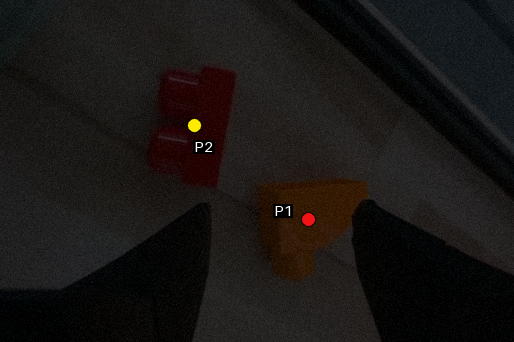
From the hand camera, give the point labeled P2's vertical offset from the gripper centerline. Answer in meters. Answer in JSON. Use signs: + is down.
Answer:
{"down_m": -0.007}
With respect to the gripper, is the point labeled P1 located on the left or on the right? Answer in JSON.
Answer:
{"value": "right"}
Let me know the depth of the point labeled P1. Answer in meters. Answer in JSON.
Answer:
{"value_m": 0.208}
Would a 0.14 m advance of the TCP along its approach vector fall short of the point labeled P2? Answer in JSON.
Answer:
{"value": false}
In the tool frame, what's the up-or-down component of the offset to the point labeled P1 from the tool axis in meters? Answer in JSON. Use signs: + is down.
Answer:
{"down_m": 0.052}
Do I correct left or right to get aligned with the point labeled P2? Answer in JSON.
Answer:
{"value": "left"}
